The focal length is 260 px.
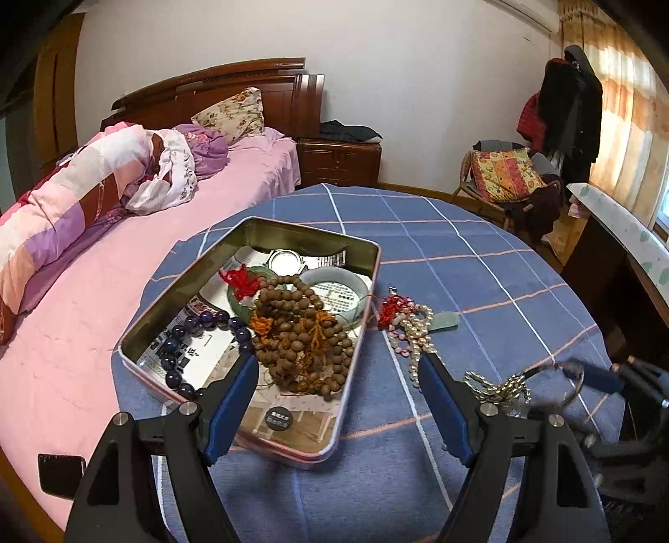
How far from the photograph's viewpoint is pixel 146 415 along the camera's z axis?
5.20 inches

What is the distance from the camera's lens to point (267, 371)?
0.587 ft

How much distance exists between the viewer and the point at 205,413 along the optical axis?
6.8cm

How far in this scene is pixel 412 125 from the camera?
1.649 meters

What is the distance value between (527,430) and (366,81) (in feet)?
6.782

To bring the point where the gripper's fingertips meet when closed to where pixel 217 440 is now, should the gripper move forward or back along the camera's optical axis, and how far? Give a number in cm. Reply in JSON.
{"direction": "back", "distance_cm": 6.7}

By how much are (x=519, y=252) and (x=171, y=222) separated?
0.840 m

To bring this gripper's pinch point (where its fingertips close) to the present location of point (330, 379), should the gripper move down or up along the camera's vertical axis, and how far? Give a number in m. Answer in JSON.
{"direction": "down", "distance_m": 0.028}

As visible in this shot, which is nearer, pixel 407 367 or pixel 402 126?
pixel 407 367

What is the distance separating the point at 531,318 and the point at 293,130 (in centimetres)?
171.0

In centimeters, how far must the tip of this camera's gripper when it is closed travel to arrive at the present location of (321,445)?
6.6

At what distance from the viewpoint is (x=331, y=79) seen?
55.42 inches

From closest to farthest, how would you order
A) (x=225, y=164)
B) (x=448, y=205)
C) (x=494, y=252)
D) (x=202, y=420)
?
(x=202, y=420) < (x=494, y=252) < (x=448, y=205) < (x=225, y=164)

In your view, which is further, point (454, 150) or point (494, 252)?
point (454, 150)

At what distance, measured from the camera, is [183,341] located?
7.05 inches

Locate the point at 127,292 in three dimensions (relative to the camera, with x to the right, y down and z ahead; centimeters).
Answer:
(-43.8, 0.8, 40.8)

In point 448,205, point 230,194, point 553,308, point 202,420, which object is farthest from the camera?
point 230,194

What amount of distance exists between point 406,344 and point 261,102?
1.776m

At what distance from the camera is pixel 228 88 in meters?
1.242

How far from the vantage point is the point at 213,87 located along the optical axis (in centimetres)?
123.9

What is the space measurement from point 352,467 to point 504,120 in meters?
2.493

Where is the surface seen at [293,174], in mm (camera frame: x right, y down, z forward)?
(-243, -634, 1321)

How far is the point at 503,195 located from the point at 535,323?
1199 millimetres

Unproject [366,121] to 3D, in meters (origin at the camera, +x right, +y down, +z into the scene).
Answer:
(0.225, -1.261, 1.641)

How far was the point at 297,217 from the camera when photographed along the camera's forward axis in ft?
1.133

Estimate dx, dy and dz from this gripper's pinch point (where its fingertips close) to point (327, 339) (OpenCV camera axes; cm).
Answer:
(-0.6, -0.1, 3.7)

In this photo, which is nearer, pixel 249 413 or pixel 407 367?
pixel 249 413
